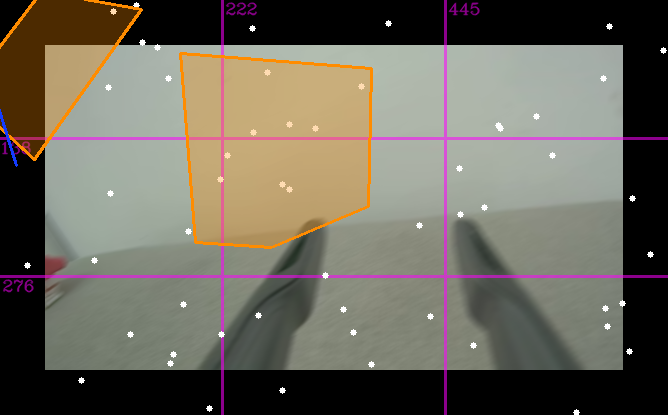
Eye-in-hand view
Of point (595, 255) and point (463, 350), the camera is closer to point (463, 350).
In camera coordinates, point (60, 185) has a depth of 90.7 centimeters.
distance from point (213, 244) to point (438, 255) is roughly 39.6 centimeters
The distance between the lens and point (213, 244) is 59.2 centimeters.
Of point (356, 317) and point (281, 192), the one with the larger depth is point (281, 192).
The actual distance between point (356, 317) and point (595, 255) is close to 26.4 centimeters.
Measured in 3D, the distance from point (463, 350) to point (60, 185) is 104.9 centimeters.
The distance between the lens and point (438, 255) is 37.2 centimeters.
